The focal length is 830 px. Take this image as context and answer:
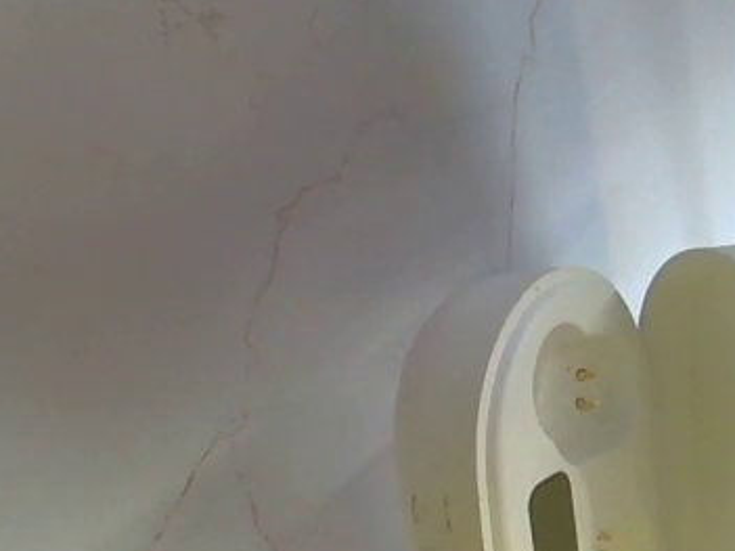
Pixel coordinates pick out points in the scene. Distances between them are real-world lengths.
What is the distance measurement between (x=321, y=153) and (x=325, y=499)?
0.258 feet

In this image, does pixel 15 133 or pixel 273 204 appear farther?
pixel 273 204

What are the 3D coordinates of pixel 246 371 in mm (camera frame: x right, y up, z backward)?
(-25, -20, -167)

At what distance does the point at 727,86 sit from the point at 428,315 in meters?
0.326

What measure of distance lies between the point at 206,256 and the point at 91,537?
5.6 cm

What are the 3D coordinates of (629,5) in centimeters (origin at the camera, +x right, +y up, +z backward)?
(10.5, 10.9, -35.0)

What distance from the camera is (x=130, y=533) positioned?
0.142m

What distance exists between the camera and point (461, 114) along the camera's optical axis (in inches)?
9.44

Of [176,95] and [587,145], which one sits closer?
[176,95]

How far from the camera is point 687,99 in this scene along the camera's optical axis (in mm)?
413

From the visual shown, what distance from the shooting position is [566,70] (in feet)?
0.981

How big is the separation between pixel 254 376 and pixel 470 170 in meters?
0.104

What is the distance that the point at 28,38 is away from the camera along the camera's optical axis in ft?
0.425

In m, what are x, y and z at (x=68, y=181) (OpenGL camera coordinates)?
(-0.050, 0.016, -0.134)

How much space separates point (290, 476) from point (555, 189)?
0.513ft

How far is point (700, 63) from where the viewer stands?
0.429 m

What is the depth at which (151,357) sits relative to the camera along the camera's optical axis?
0.147 m

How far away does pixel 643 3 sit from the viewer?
36.6 centimetres

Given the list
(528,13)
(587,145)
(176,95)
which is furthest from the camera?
(587,145)

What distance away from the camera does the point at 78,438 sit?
134 millimetres

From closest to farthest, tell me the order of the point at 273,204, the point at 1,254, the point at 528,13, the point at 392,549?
the point at 1,254, the point at 273,204, the point at 392,549, the point at 528,13

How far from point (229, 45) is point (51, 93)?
0.044m

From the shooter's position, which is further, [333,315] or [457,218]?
[457,218]
